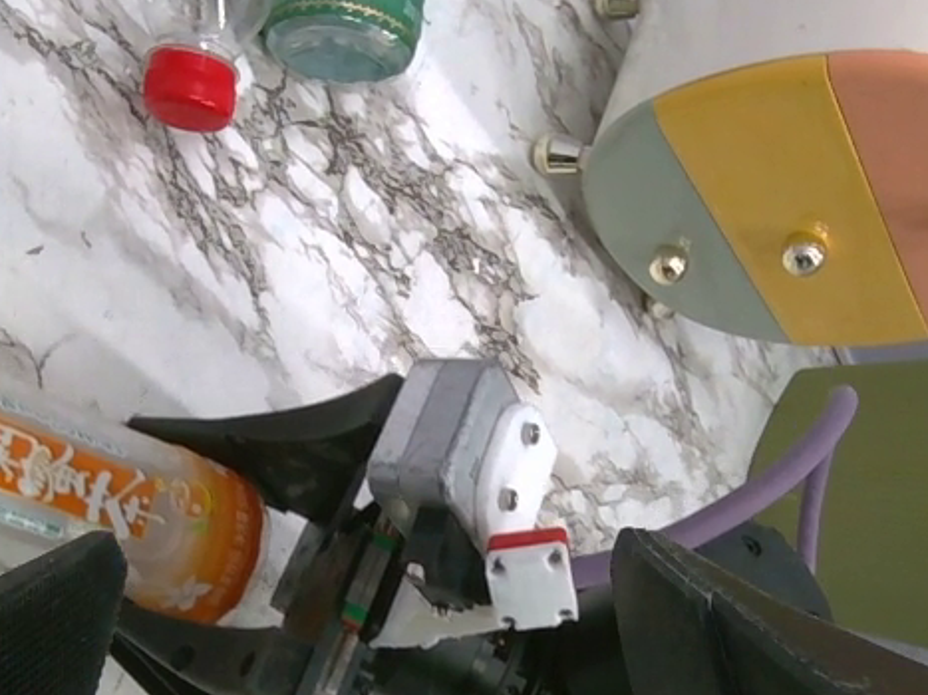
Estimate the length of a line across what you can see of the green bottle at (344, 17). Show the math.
Physical span ≈ 6.0 cm
Edge pixels: (269, 17), (422, 17)
Span in the image = 422 - 269 = 153 px
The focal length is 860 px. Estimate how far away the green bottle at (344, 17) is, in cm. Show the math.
Depth = focal length × physical span / span in the image = 860 × 6.0 / 153 = 33.7 cm
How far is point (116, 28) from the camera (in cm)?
32.2
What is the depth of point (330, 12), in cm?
32.8
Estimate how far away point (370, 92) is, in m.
0.414
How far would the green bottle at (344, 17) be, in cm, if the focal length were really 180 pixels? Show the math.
Depth = focal length × physical span / span in the image = 180 × 6.0 / 153 = 7.1 cm
